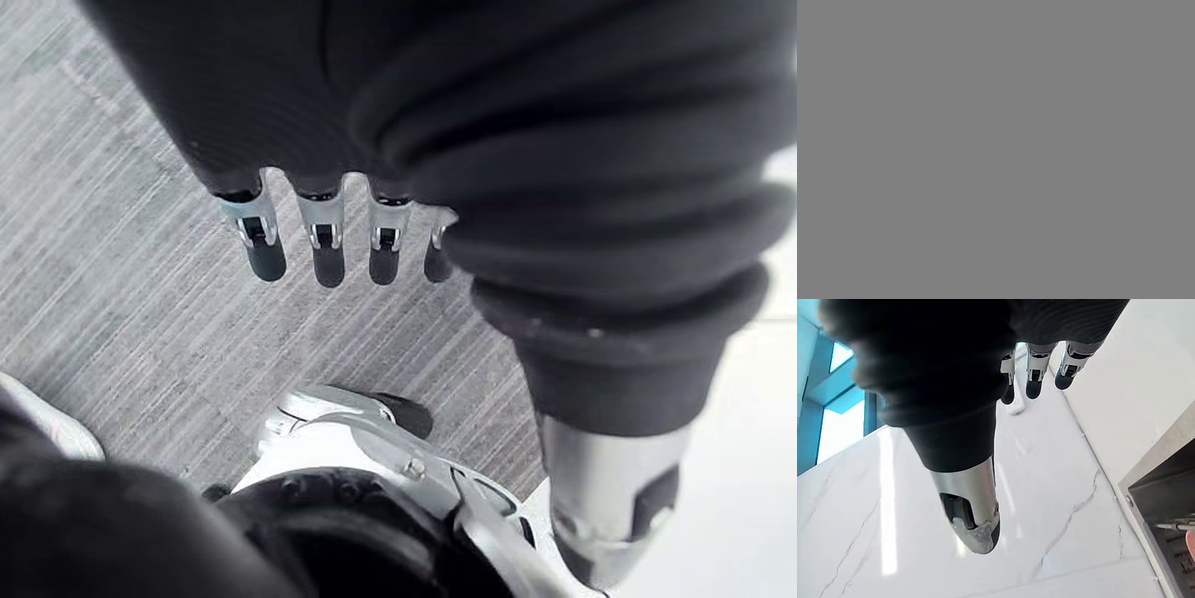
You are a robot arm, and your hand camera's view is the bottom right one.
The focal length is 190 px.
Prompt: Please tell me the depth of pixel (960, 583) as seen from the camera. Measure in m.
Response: 0.583 meters

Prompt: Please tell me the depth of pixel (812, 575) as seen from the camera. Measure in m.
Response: 0.793 meters

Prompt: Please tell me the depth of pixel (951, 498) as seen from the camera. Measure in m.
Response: 0.074 meters

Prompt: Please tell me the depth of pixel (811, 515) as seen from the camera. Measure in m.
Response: 0.919 meters

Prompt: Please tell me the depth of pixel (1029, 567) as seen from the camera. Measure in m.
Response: 0.578 meters

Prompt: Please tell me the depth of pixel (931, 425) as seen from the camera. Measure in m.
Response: 0.055 meters

